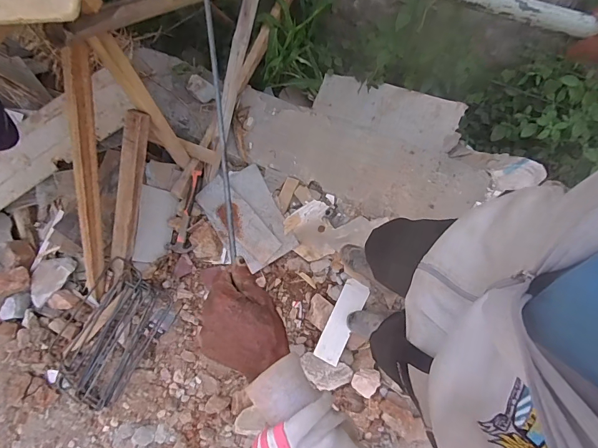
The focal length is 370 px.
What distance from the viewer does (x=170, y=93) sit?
1.577 m

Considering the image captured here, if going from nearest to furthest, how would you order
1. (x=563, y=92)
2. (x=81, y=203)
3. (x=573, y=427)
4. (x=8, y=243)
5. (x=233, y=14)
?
(x=573, y=427)
(x=81, y=203)
(x=8, y=243)
(x=563, y=92)
(x=233, y=14)

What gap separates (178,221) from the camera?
1.452m

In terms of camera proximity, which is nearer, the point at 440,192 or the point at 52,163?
the point at 52,163

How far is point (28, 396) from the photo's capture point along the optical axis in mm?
1314

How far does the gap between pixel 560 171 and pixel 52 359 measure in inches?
92.86

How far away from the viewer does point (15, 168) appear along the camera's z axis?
1.287 metres

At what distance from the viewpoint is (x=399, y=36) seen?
5.547ft

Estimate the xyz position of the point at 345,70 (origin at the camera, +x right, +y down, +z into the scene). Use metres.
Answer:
(0.244, -0.809, 1.928)

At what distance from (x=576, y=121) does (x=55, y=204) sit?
2.166 metres

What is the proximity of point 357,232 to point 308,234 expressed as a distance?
20.2 centimetres

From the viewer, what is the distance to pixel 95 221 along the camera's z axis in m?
1.181

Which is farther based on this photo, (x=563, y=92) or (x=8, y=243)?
(x=563, y=92)

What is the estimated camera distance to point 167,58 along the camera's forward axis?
1604mm

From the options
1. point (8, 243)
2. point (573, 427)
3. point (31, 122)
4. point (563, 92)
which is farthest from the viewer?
point (563, 92)

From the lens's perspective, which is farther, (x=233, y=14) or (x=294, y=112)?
(x=233, y=14)

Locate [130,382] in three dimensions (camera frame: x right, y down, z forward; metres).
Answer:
(-0.605, 0.569, 1.313)

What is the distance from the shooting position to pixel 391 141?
159.1 cm

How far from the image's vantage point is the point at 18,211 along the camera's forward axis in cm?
138.2

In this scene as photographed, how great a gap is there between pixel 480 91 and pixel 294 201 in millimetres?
1168

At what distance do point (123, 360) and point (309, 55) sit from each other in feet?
5.318

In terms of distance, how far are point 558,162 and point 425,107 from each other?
0.699 metres

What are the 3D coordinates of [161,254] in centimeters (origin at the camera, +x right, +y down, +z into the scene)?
(-54.9, 12.3, 146.2)
